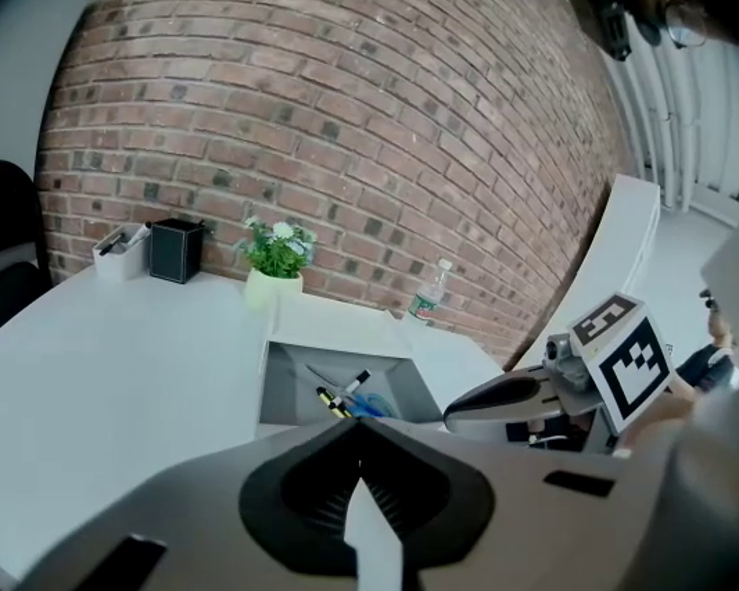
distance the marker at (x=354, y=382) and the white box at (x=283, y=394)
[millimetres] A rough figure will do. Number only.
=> 118
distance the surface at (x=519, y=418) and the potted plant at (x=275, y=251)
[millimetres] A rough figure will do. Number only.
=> 423
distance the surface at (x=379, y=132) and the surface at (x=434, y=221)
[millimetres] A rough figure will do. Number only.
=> 279
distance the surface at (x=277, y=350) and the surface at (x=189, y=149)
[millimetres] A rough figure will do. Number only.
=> 483
